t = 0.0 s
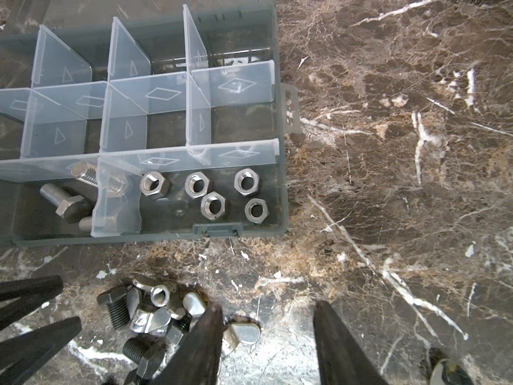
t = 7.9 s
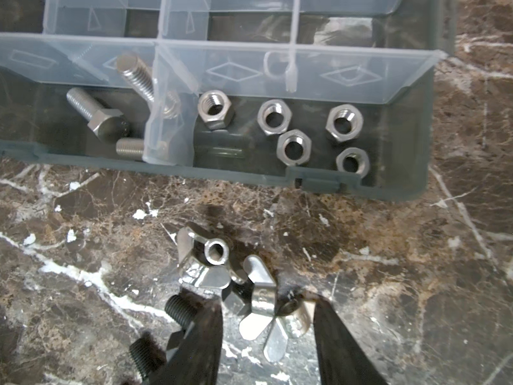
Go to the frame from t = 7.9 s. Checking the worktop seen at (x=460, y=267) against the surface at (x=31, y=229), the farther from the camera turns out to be the surface at (x=31, y=229).
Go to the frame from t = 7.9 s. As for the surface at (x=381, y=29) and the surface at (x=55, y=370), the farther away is the surface at (x=55, y=370).
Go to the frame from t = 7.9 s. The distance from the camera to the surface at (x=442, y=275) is 5.7 inches.
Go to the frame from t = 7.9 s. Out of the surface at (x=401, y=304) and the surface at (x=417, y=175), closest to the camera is the surface at (x=417, y=175).
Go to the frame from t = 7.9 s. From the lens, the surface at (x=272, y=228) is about 6.5 inches away.
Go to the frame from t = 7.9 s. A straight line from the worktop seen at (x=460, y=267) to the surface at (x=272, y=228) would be 5.3 inches long.
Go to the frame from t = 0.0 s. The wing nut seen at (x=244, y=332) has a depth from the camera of 7.6 inches.
